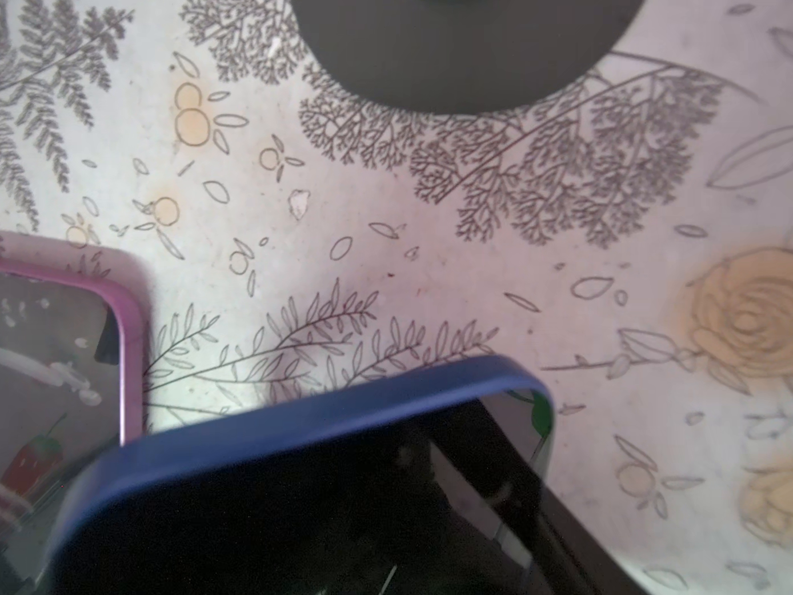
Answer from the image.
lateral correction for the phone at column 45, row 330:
left
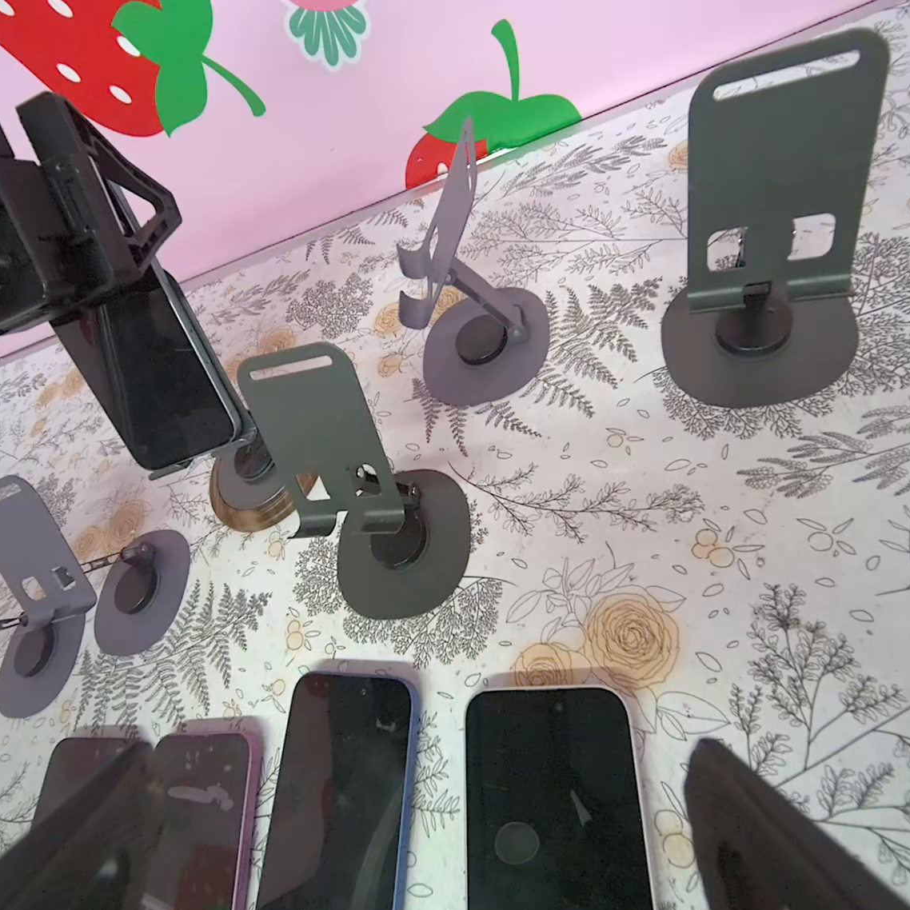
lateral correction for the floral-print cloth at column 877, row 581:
right
